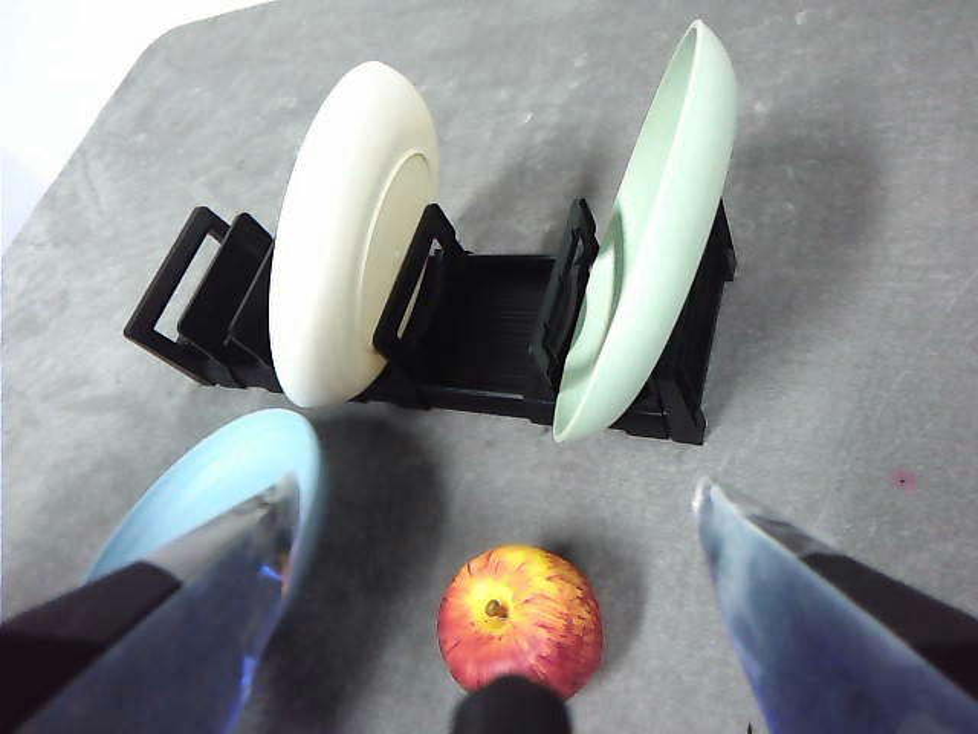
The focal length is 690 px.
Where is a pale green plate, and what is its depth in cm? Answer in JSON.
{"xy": [650, 230], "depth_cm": 23.7}
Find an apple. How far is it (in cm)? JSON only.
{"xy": [520, 620], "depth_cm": 29.6}
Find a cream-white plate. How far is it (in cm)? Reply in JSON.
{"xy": [353, 230], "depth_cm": 32.6}
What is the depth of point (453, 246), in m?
0.46
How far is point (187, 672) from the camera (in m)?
0.09
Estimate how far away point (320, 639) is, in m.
0.40
